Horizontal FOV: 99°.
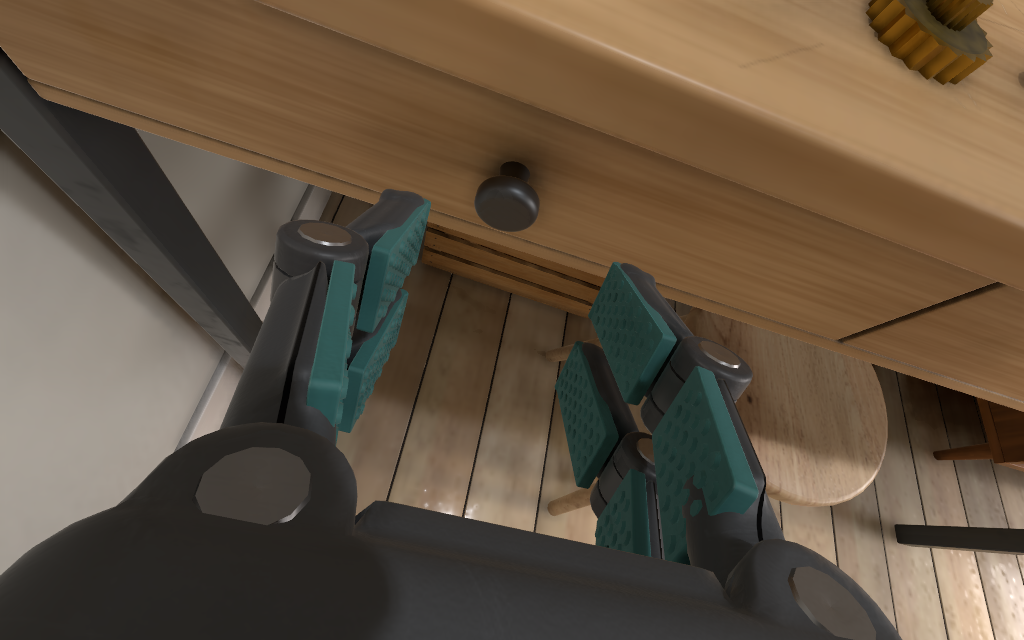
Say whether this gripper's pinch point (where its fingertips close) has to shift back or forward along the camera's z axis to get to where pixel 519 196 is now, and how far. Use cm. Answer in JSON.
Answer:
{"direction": "forward", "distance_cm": 5.0}

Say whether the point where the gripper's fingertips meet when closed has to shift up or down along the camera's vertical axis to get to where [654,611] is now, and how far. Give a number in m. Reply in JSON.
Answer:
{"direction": "down", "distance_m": 0.022}

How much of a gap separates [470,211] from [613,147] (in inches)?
3.25

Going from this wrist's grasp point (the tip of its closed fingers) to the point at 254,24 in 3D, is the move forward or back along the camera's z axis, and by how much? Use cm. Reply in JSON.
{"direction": "forward", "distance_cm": 2.9}

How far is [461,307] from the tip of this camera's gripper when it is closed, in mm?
838

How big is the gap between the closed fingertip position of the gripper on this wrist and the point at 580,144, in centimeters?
9.3

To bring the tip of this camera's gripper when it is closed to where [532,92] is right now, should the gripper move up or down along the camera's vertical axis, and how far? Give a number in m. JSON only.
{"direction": "up", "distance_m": 0.073}

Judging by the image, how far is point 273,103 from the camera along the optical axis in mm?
189

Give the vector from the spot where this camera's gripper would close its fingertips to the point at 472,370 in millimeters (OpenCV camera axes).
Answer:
(-78, 102, 785)

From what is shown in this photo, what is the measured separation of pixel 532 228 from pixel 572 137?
2.49 inches

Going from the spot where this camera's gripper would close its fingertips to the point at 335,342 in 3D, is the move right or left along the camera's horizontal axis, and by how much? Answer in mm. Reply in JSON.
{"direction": "left", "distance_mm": 19}

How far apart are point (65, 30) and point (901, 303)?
15.68 inches

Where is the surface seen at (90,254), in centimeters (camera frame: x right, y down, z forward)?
(-37.8, -5.9, 39.7)

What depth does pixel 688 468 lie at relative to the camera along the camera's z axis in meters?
0.073

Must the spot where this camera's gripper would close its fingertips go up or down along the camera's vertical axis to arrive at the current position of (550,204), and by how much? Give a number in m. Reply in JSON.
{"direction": "up", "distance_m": 0.058}

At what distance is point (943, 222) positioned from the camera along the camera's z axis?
0.154 meters

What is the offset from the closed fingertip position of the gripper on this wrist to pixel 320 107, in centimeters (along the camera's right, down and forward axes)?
(-7.7, -9.1, 5.7)

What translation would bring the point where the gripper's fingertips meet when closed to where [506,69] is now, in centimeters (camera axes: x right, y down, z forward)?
(0.2, -7.8, 0.4)

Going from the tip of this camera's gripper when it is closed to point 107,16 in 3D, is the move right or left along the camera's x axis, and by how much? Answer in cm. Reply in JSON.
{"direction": "left", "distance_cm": 14.8}

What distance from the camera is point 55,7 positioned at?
0.547 ft
